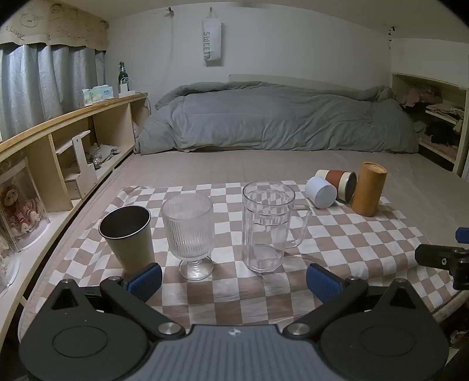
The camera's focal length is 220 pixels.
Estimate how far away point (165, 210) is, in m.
0.296
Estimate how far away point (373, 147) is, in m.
1.143
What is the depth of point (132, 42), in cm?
101.2
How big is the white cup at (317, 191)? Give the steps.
Physical span ≈ 8.3 cm
Edge pixels: (306, 182), (333, 203)
Span in the image = √((333 - 306)² + (203 - 182)²) = 34 px
